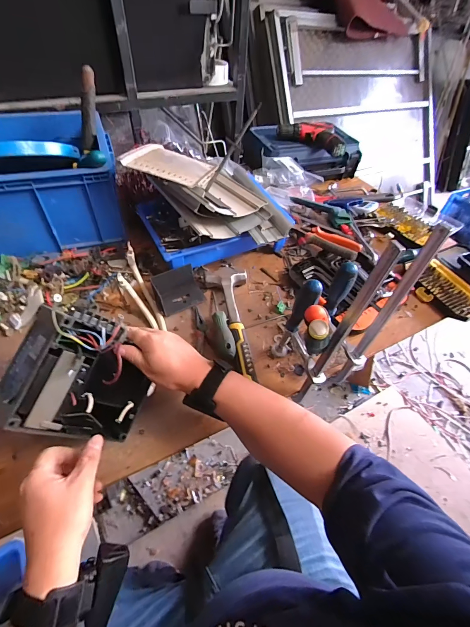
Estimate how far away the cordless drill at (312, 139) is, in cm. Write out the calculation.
Opposite edges: (277, 128), (346, 150)
True size across the view ≈ 22.4 cm
Size in the image = √((346 − 277)² + (150 − 128)²) = 72 px
Focal length ≈ 300 px
Depth = focal length × true size ÷ size in the image = 300 × 22.4 ÷ 72 = 93.3 cm
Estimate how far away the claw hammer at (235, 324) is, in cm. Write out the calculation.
Opposite edges: (228, 266), (238, 371)
True size across the view ≈ 20.7 cm
Size in the image = √((238 − 228)² + (371 − 266)²) = 105 px
Depth = focal length × true size ÷ size in the image = 300 × 20.7 ÷ 105 = 59.1 cm
